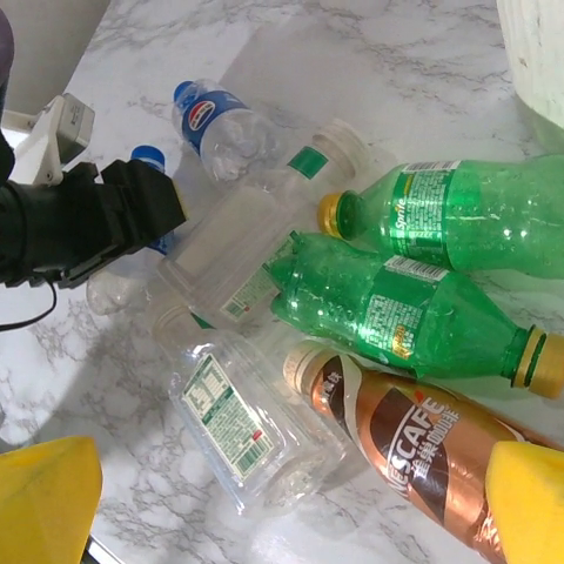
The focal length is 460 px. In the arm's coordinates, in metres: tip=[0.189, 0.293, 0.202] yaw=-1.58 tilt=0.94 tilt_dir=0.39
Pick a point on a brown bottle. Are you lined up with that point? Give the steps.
Brown bottle: pixel (428, 440)
Spot straight below the gripper: (433, 476)
Error right in the image ≈ -0.001 m
Error up in the image ≈ 0.015 m
Image right, in the arm's axes = (cos(yaw), sin(yaw)) = (cos(-1.58), sin(-1.58)) = (-0.009, -1.000)
Image up, in the arm's axes = (-sin(yaw), cos(yaw)) = (1.000, -0.009)
Move = error right * image right + error up * image up = -0.001 * (-0.009, -1.000) + 0.015 * (1.000, -0.009) = (0.015, 0.001) m
New position = tip + move = (0.189, 0.293) + (0.015, 0.001) = (0.204, 0.294) m
Distance to move = sqrt(0.015^2 + 0.001^2) = 0.015 m
Lined up (within 0.02 m)? 0.015 < 0.02, so yes
